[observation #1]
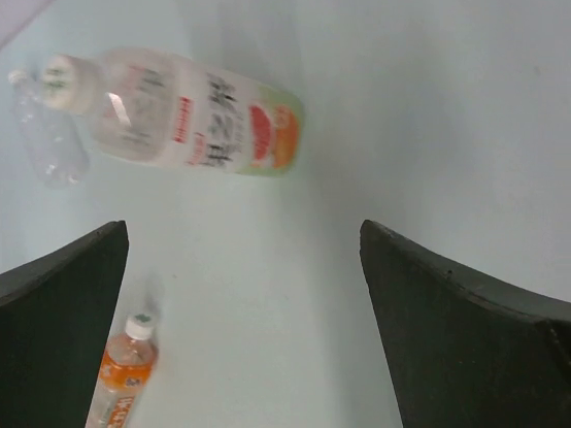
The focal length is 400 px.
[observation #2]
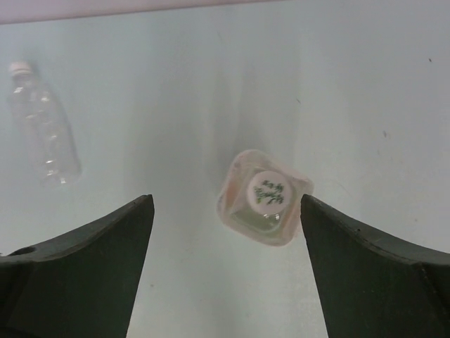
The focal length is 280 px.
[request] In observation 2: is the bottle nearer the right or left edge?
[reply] Left.
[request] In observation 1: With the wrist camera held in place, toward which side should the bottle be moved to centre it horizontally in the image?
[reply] Right.
